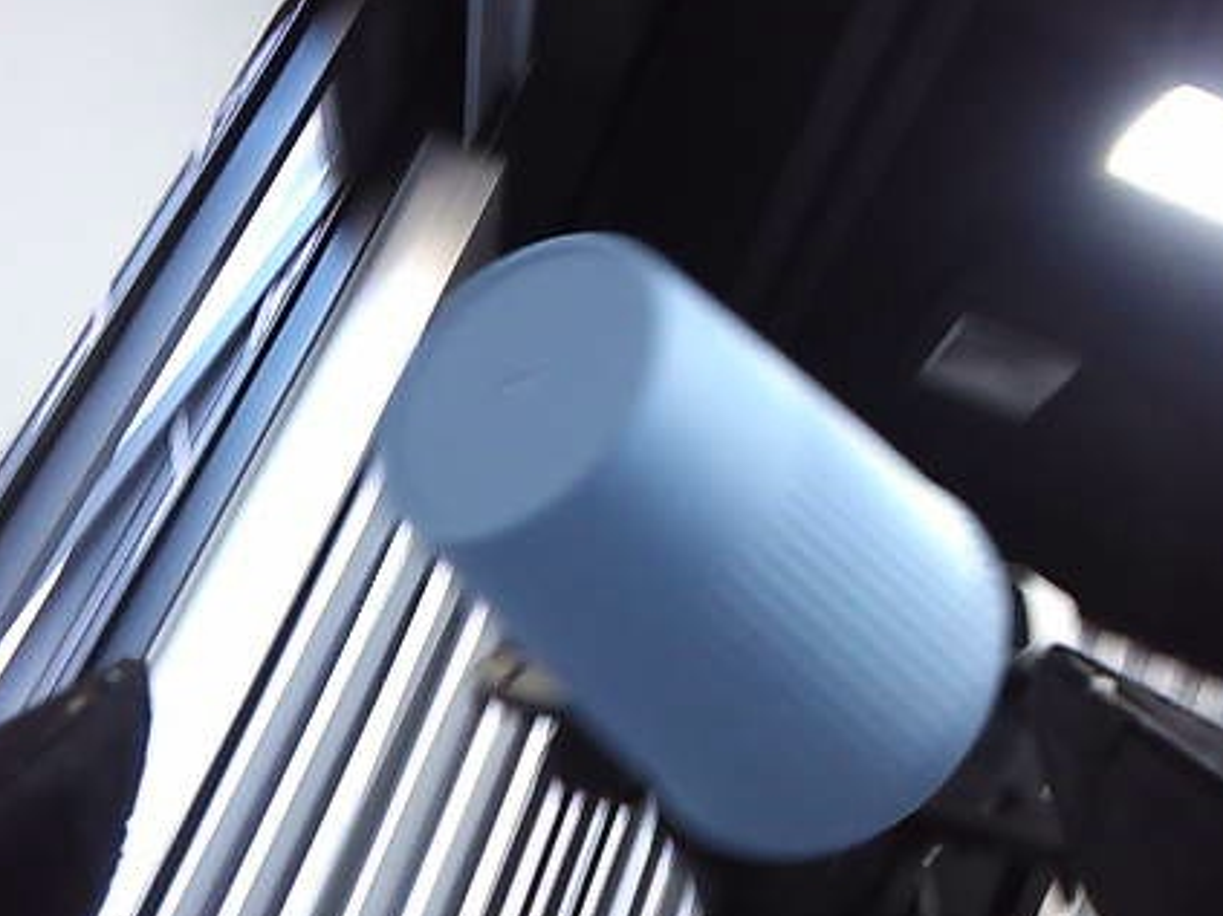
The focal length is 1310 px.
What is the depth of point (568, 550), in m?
0.19
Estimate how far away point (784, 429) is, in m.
0.20
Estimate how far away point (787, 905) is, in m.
0.30
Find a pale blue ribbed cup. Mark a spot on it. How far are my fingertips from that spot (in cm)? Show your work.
Where the fingertips would meet: at (593, 694), depth ≈ 13.3 cm
Pale blue ribbed cup: at (767, 614), depth ≈ 19.5 cm
Forward = object depth - fingertip depth = 19.5 - 13.3 = 6.2 cm
Right of the fingertips ≈ 2.6 cm
Down from the fingertips ≈ 0.1 cm
Total distance = √(forward² + right² + down²) = √(6.2² + 2.6² + 0.1²) = 6.7 cm
